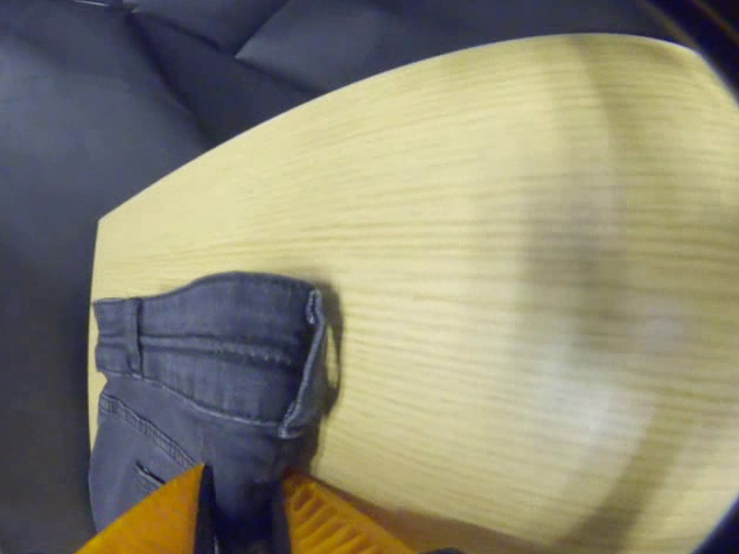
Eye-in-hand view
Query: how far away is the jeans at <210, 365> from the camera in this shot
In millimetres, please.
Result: about 120 mm
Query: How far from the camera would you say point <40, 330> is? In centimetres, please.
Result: about 31.0 cm
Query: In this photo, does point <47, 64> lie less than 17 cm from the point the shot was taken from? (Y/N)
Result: N
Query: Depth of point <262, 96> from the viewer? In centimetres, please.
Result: about 57.5 cm
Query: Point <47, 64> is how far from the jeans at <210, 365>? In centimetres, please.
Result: about 51.1 cm
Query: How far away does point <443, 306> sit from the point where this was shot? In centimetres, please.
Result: about 9.2 cm
